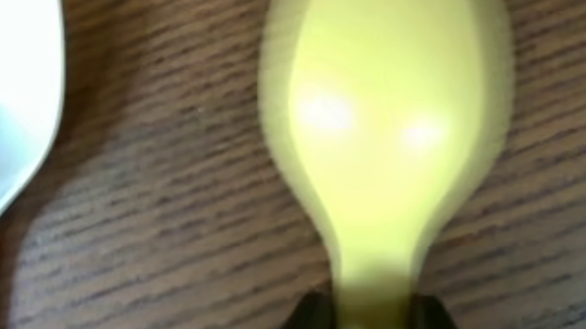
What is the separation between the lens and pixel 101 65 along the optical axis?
10.1cm

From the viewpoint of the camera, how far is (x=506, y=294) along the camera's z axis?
0.322 feet

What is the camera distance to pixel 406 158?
8.6 centimetres

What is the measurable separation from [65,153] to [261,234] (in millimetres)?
35

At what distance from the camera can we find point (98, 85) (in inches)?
3.99

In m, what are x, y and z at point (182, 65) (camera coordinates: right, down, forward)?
(-0.018, -0.016, 0.100)

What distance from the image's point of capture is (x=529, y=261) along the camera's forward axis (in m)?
0.097

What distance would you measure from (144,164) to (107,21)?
0.024m

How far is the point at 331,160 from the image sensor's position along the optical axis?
0.088 meters

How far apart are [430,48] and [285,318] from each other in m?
0.051

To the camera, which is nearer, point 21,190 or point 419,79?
point 419,79

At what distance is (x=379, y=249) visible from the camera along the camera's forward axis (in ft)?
0.292

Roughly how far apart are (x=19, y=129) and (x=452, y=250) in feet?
0.230

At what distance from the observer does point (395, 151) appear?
0.086 metres

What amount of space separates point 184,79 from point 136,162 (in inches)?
0.62

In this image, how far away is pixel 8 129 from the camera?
0.095 metres

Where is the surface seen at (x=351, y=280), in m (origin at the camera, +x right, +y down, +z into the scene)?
(0.009, 0.017, 0.090)

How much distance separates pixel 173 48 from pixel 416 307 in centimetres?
5.6

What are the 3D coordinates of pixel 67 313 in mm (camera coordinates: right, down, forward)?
(-37, 24, 107)
